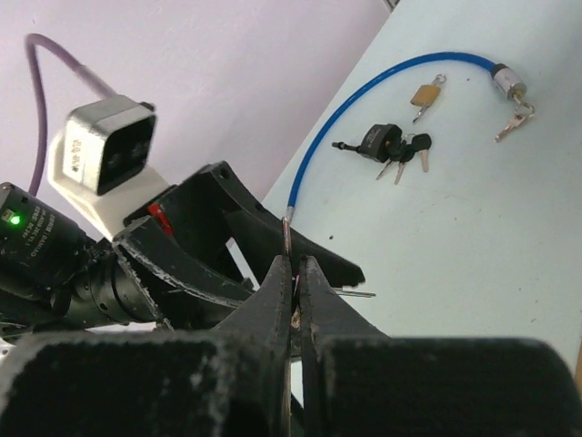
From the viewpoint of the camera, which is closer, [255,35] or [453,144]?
[453,144]

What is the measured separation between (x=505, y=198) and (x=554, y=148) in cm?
7.0

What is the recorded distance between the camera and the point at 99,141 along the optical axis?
18.7cm

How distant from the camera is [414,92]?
608 millimetres

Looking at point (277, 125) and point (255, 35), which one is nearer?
point (255, 35)

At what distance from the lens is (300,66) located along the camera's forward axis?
790 millimetres

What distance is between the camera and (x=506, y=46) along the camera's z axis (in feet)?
1.70

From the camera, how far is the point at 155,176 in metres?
0.24

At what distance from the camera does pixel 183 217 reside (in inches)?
9.15

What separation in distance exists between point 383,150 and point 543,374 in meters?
0.55

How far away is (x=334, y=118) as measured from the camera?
725 mm

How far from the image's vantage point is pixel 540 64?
0.47 metres

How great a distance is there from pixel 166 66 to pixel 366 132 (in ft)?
1.18

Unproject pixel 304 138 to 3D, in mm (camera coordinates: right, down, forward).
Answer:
(29, -171, 843)

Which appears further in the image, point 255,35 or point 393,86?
point 255,35

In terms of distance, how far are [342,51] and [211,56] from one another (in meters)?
0.29

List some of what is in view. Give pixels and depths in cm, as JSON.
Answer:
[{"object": "small brass padlock", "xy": [426, 94], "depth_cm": 57.0}]

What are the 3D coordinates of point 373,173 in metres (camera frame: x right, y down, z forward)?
(0.123, -0.067, 0.581)
